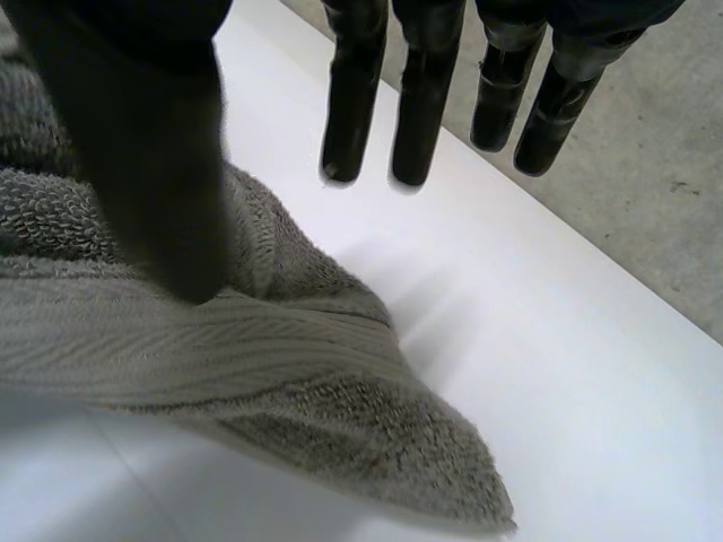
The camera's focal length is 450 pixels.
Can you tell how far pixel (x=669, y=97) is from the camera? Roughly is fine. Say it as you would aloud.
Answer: forty-seven centimetres
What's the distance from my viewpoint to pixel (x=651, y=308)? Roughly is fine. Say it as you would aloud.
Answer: fifty centimetres
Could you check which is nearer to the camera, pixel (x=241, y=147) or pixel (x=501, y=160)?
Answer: pixel (x=241, y=147)
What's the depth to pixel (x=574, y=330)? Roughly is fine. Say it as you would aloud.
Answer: forty centimetres
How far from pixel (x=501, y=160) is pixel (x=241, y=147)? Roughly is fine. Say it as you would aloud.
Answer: thirty-five centimetres
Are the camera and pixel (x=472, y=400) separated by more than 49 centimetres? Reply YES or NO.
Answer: NO
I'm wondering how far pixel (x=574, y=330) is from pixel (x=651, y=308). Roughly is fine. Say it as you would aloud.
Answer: sixteen centimetres
